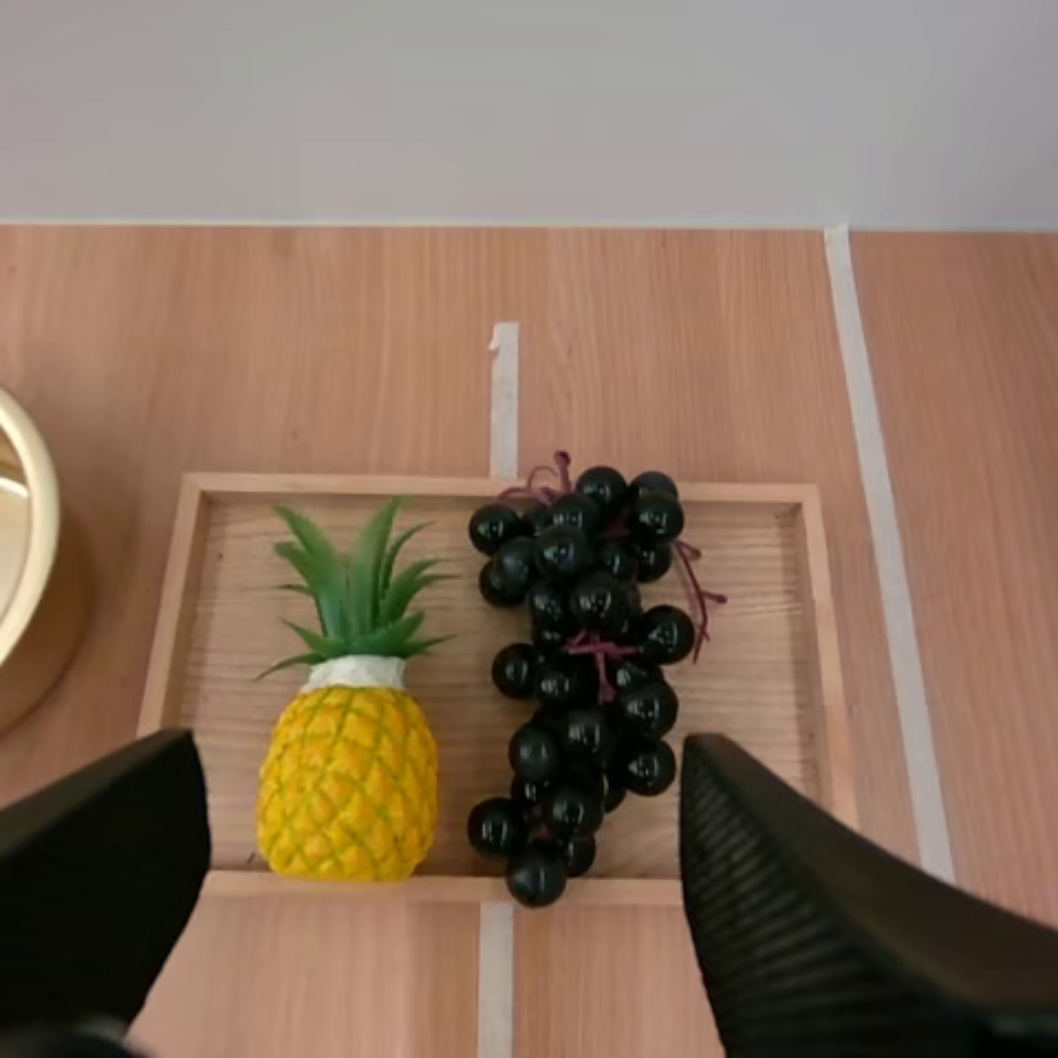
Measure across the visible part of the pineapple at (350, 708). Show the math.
True size: about 11.3 cm
Edges: (343, 877), (358, 535)
Size in pixels = sqrt((358 - 343)^2 + (877 - 535)^2) = 342 px
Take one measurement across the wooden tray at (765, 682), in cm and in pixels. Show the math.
True size: about 13.0 cm
Edges: (148, 679), (494, 691)
Size in pixels = sqrt((494 - 148)^2 + (691 - 679)^2) = 346 px
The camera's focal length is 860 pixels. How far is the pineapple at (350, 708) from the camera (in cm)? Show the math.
Distance from the camera = focal length * true size / size in pixels = 860 * 11.3 / 342 = 28.4 cm
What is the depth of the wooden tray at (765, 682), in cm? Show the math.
Distance from the camera = focal length * true size / size in pixels = 860 * 13.0 / 346 = 32.3 cm
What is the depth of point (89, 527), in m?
0.366
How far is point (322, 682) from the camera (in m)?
0.288
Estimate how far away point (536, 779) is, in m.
0.289
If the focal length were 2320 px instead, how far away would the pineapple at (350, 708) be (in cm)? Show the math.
Distance from the camera = focal length * true size / size in pixels = 2320 * 11.3 / 342 = 76.7 cm
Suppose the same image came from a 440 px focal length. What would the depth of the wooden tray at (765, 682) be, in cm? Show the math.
Distance from the camera = focal length * true size / size in pixels = 440 * 13.0 / 346 = 16.5 cm
